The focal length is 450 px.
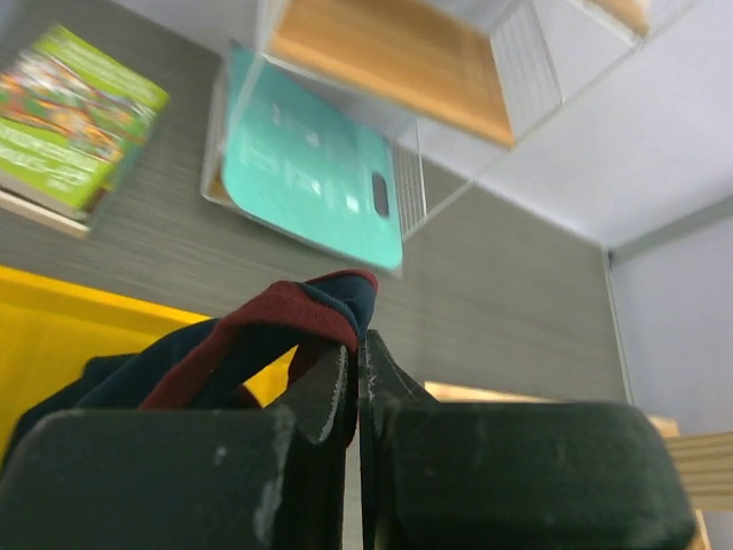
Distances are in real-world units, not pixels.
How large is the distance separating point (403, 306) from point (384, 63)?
34.2 cm

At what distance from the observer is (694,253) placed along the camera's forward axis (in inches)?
36.23

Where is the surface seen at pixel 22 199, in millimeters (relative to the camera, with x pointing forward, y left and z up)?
(455, 354, 79)

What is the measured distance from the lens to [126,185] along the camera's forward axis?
0.535 meters

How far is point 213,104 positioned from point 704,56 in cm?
69.1

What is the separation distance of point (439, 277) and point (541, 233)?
32.4 cm

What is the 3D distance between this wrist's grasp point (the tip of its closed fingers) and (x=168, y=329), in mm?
380

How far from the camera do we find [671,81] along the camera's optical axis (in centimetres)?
65.6

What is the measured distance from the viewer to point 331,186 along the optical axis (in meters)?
0.630

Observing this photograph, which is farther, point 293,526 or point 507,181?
point 507,181

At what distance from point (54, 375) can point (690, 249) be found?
1.110 m

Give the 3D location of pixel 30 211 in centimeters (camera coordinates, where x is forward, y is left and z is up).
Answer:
(46.0, 34.9, 6.8)

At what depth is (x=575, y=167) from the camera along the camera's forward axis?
832 millimetres

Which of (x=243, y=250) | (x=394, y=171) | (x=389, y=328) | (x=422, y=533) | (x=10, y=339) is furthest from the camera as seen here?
(x=394, y=171)

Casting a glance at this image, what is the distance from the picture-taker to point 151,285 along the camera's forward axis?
50.6cm

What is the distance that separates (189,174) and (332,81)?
25.8 centimetres

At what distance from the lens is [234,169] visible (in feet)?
1.648

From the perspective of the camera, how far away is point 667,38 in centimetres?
59.7

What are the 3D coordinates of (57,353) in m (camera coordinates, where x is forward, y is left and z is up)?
(0.435, 0.303, -0.074)

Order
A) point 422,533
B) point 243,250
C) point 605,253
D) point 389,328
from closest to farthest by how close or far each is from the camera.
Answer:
point 422,533
point 243,250
point 389,328
point 605,253

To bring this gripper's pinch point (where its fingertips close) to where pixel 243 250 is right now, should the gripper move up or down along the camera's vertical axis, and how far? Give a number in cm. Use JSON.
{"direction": "up", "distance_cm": 5.3}

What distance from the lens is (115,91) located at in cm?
52.1

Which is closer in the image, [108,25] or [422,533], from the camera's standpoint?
[422,533]

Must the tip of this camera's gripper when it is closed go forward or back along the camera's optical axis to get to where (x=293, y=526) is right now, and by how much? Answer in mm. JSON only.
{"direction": "back", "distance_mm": 110}

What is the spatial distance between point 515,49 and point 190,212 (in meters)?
0.481

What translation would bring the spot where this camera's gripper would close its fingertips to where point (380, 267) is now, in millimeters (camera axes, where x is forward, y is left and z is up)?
(506, -23, 33)

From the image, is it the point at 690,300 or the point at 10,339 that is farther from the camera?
the point at 690,300
